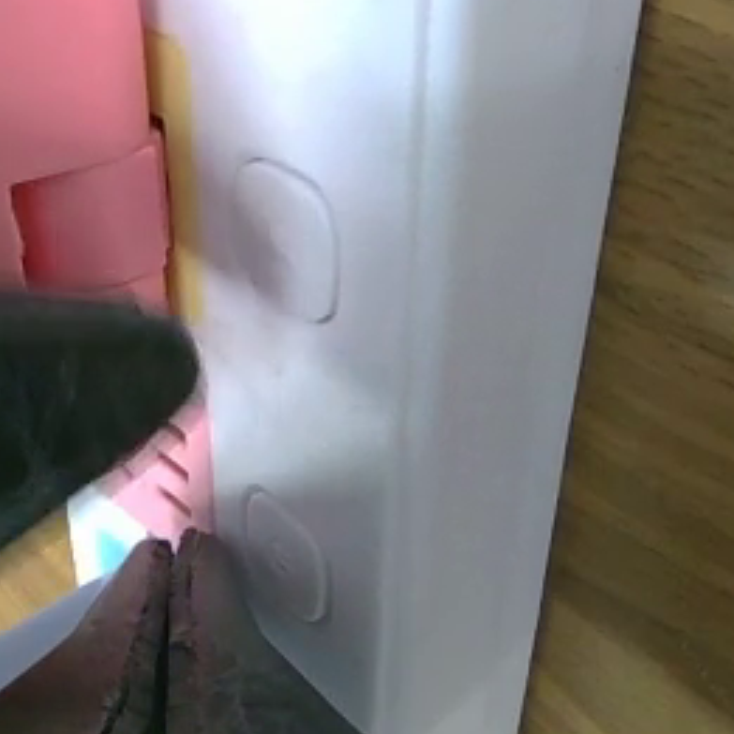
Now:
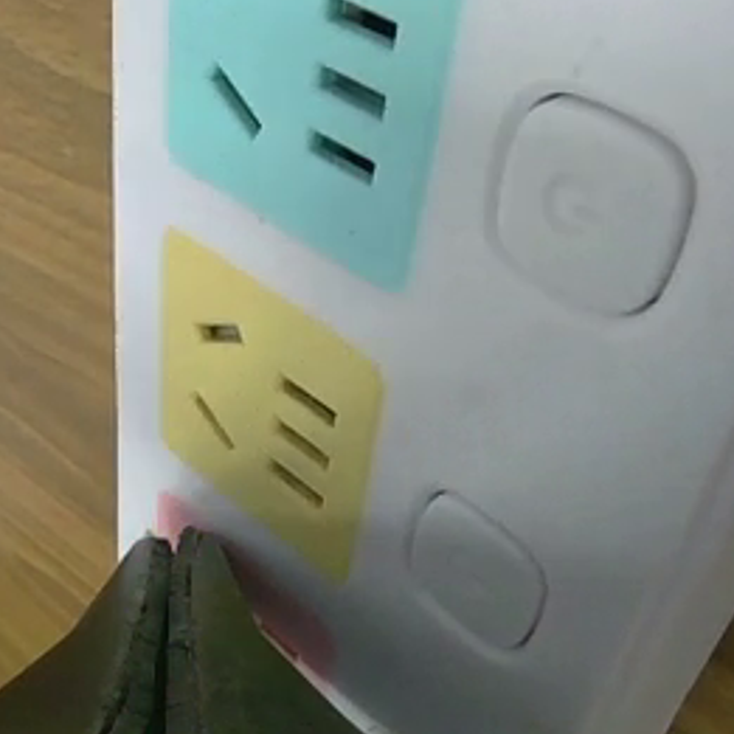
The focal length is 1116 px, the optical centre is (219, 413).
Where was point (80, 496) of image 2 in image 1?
hidden
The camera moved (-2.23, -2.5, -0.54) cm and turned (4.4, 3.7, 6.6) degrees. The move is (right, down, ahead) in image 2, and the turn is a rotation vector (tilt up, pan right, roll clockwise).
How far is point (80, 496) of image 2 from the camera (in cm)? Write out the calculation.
Match in image 1: hidden, so can't triangulate
Depth ≈ 23.4 cm
